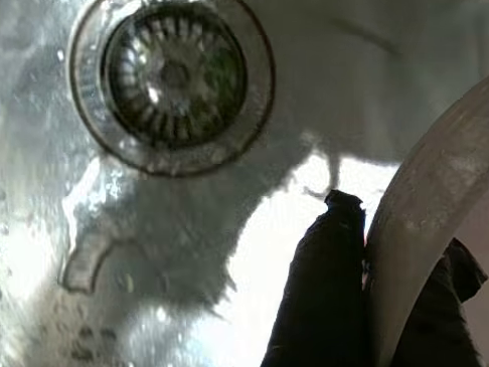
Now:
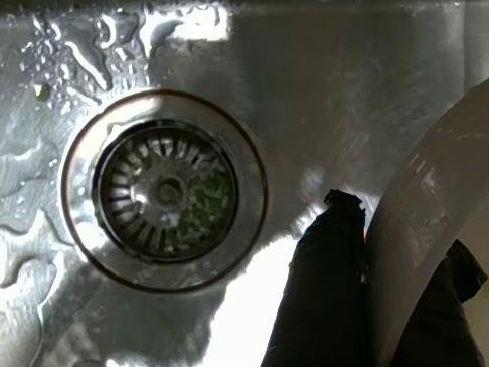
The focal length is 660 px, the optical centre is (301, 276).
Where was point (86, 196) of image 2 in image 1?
[95, 86]
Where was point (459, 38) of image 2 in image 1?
out of view
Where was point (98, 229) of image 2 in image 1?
[111, 119]
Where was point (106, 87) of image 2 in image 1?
out of view
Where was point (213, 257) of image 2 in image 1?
[227, 138]
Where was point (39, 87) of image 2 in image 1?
out of view
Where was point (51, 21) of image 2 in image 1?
out of view
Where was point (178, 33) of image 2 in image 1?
out of view
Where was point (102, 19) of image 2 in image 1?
out of view
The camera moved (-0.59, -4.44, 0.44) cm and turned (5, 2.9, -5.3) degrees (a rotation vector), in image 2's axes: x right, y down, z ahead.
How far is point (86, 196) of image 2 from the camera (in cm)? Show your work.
Same point in image 1: (95, 86)
Lens distortion: small
With the camera's turn undone = (95, 86) rotated by (-5, -2.9, 5.3) degrees = (79, 125)
Shift in y = 125 - 196 = -71 px
Pixels from centre = 125 - 276 = -151 px
Depth = (focal length · move down - pixels from centre · move ahead) / shift = (660 · (-4.44) - (-151) · 0.44) / (-71) = (-2930.4 - (-66.44)) / (-71) = -2863.96 / (-71) = 40.3 cm
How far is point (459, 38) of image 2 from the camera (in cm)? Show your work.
Same point in image 1: out of view, so can't triangulate
Estimated depth ≈ 39.0 cm
